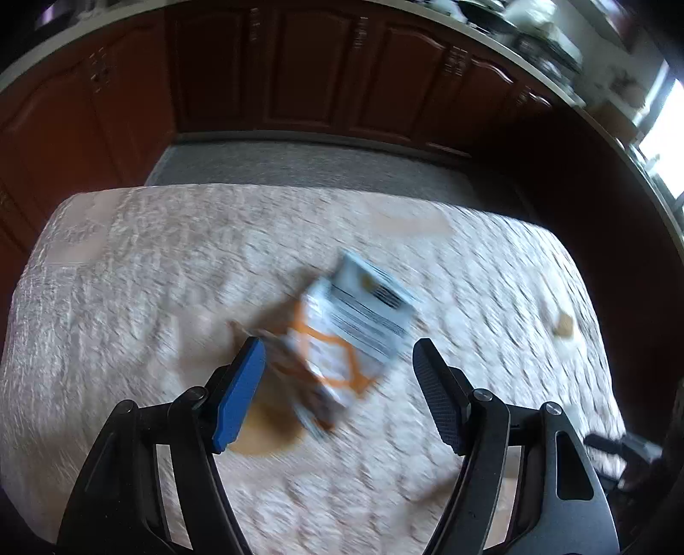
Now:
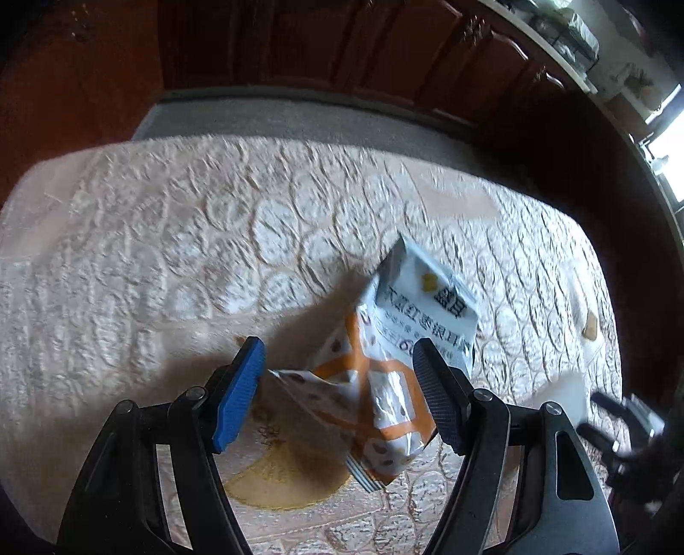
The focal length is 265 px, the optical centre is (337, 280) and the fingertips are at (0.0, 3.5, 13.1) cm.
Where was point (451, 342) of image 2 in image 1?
[390, 328]
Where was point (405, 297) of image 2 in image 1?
[348, 293]
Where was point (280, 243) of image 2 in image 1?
[262, 259]
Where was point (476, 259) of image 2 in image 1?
[422, 267]
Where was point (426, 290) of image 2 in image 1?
[367, 289]
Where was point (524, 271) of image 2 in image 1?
[476, 278]
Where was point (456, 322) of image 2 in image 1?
[394, 314]
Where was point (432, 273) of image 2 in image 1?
[369, 275]
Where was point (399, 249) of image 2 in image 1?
[344, 260]
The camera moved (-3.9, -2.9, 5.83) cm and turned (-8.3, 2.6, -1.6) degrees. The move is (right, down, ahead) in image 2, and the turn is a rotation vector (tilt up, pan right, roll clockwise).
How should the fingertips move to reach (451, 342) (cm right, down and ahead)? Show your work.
In image 1: (390, 328)
Lens distortion: too large to triangulate
Depth ≈ 14.7 cm
Right of the camera ≈ 6.9 cm
Down from the camera ≈ 3.8 cm
Offset = (right, down, depth) − fingertips = (6.9, 3.8, 14.7) − (0.0, 3.5, 13.1) = (6.9, 0.3, 1.6) cm
Would closing now pinch that exact spot? no
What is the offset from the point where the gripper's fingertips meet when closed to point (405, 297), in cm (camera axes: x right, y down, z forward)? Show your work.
In image 1: (348, 293)
Lens distortion: small
Corrected for the turn = (348, 293) rotated by (8.3, -2.6, 1.6) degrees = (336, 255)
Parallax in x = 336 − 405 = -69 px
Pixels from centre = 336 − 337 = -1 px
Depth = (focal length × move right − pixels from centre × move ahead) / parallax = (265 × (-3.9) − (-1) × 5.83) / (-69) = (-1033.5 − (-5.83)) / (-69) = -1027.67 / (-69) = 14.9 cm
Right of the camera = (x − centre x) × depth / focal length = (405 − 337) × 14.9 / 265 = 3.8 cm
Down from the camera = (y − centre y) × depth / focal length = (297 − 280) × 14.9 / 265 = 1.0 cm
Offset = (right, down, depth) − fingertips = (3.8, 1.0, 14.9) − (0.0, 3.5, 13.1) = (3.8, -2.5, 1.8) cm
Would closing now pinch that exact spot? no
